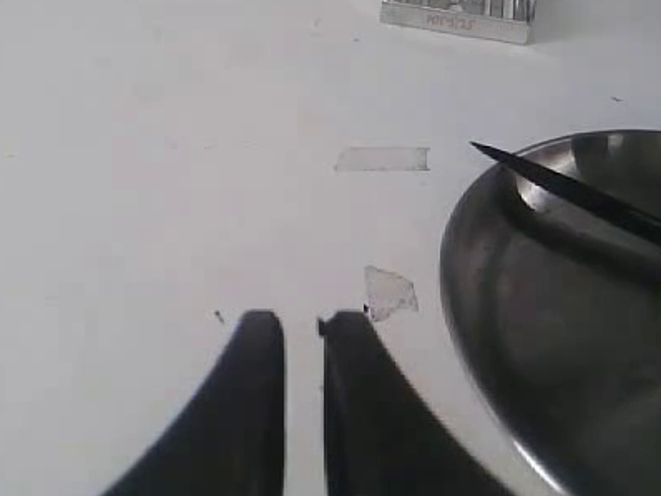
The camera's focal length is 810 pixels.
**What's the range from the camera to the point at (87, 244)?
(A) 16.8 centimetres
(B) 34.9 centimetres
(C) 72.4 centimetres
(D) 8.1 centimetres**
B

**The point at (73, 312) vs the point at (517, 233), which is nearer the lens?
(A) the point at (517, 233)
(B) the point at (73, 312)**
B

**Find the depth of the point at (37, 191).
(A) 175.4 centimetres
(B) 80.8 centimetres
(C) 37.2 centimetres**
C

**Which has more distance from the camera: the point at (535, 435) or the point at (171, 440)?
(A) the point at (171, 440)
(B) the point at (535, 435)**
B

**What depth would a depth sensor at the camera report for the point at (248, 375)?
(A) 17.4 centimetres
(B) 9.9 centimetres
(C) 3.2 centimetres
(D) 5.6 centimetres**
B

